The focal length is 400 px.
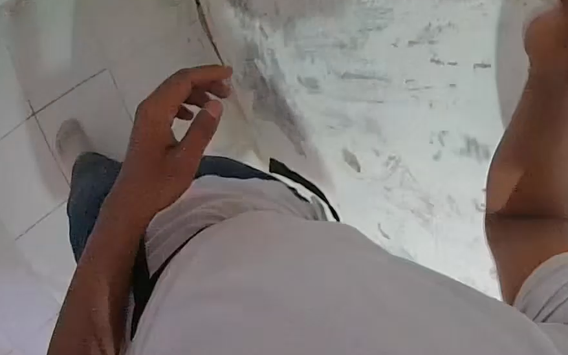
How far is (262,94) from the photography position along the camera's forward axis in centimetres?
111.0

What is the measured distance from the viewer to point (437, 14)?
444 mm

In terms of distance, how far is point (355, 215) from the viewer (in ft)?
3.24

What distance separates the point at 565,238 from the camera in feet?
1.03

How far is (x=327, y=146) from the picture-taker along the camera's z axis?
0.92 meters

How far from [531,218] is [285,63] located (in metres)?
0.68

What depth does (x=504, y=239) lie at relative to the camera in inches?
14.21

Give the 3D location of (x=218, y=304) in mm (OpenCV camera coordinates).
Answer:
(-49, 87, 268)

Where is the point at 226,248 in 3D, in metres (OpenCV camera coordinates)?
(-0.048, 0.057, 0.320)

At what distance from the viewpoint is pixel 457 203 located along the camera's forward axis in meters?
0.62

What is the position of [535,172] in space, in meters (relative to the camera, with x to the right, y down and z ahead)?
(0.223, -0.005, 0.305)

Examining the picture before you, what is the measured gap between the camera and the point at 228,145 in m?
1.47

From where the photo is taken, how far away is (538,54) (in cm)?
19.1
